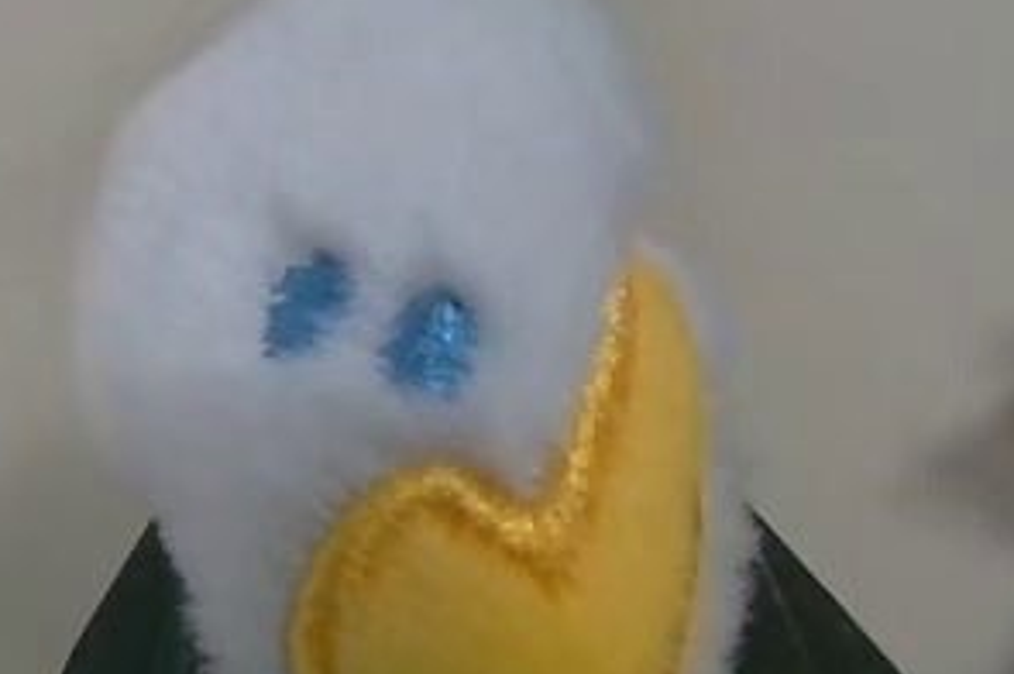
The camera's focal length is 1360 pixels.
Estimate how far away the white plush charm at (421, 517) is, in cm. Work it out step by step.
Real size ~ 2.8 cm
Edge pixels: (185, 586), (716, 432)
Apparent size = sqrt((716 - 185)**2 + (586 - 432)**2) = 553 px
Depth = focal length * real size / apparent size = 1360 * 2.8 / 553 = 6.9 cm
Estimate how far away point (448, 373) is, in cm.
6.4
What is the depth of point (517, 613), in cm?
6.1
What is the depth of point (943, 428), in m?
0.142
